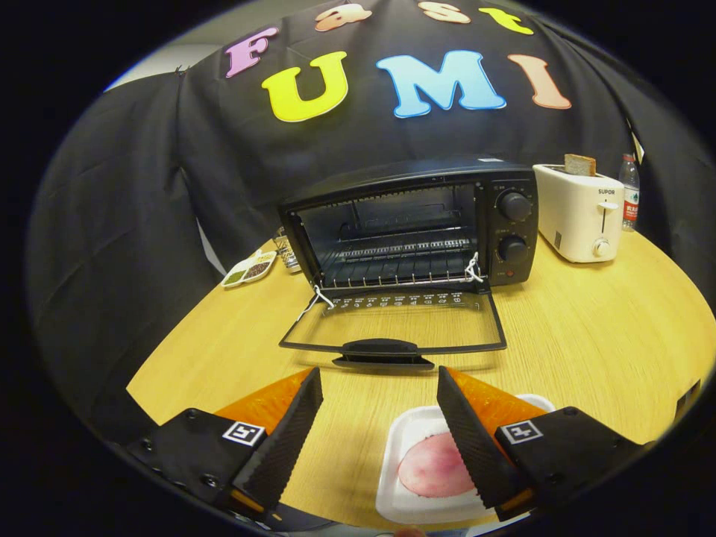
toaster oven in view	Yes.
